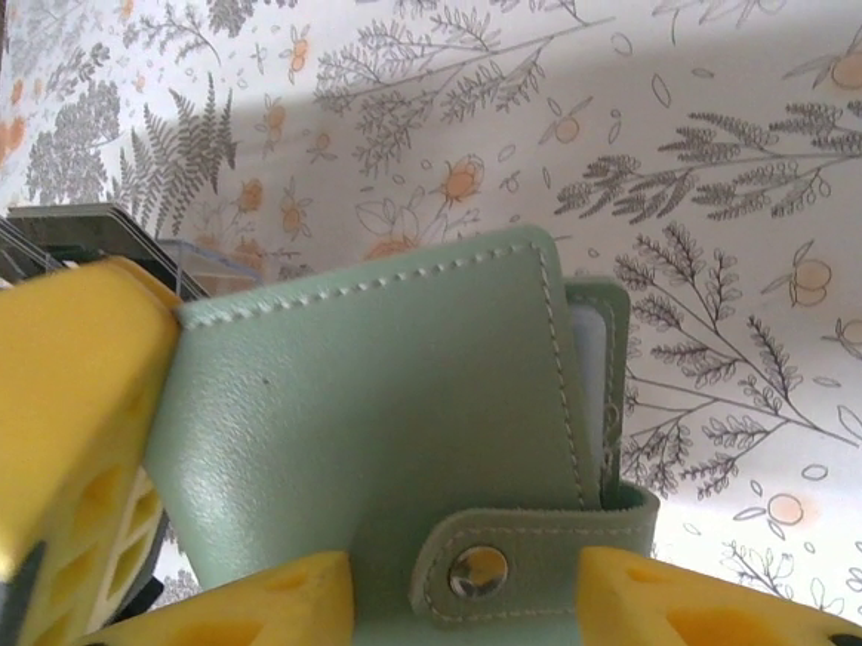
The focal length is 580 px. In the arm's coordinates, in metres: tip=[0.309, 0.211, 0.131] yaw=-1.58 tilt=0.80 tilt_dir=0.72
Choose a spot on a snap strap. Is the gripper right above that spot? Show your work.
Snap strap: pixel (483, 571)
Going straight down, the gripper lands at: (464, 575)
Offset right in the image ≈ 0.003 m
Offset up in the image ≈ 0.001 m
Image right, in the arm's axes = (cos(yaw), sin(yaw)) = (cos(-1.58), sin(-1.58)) = (-0.009, -1.000)
Image up, in the arm's axes = (-sin(yaw), cos(yaw)) = (1.000, -0.009)
Move = offset right · image right + offset up · image up = 0.003 · (-0.009, -1.000) + 0.001 · (1.000, -0.009) = (0.001, -0.003) m
New position = tip + move = (0.309, 0.211) + (0.001, -0.003) = (0.310, 0.208) m
Length of the move = √(0.001² + (-0.003)²) = 0.003 m
Lined up (within 0.02 m)? 0.003 < 0.02, so yes
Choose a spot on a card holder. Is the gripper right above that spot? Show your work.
Card holder: pixel (365, 430)
Going straight down, the gripper lands at: (464, 575)
Offset right in the image ≈ -0.007 m
Offset up in the image ≈ 0.024 m
Image right, in the arm's axes = (cos(yaw), sin(yaw)) = (cos(-1.58), sin(-1.58)) = (-0.009, -1.000)
Image up, in the arm's axes = (-sin(yaw), cos(yaw)) = (1.000, -0.009)
Move = offset right · image right + offset up · image up = -0.007 · (-0.009, -1.000) + 0.024 · (1.000, -0.009) = (0.024, 0.007) m
New position = tip + move = (0.309, 0.211) + (0.024, 0.007) = (0.333, 0.218) m
Length of the move = √(0.024² + 0.007²) = 0.025 m
Lined up (within 0.02 m)? 0.025 ≥ 0.02, so no
